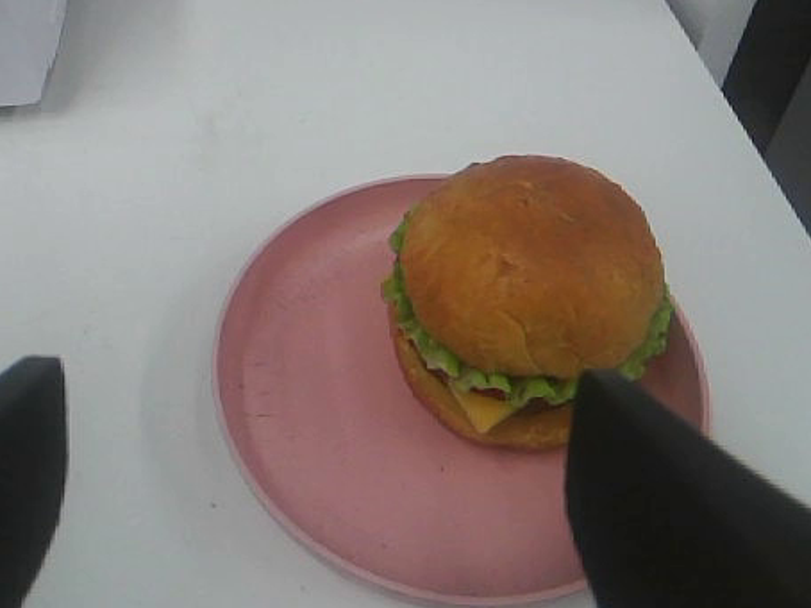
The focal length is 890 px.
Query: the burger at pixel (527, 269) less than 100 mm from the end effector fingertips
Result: Nope
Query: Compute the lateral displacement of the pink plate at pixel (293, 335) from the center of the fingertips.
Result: Left by 1.4 cm
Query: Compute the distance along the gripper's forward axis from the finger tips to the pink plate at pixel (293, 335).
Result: 26.5 cm
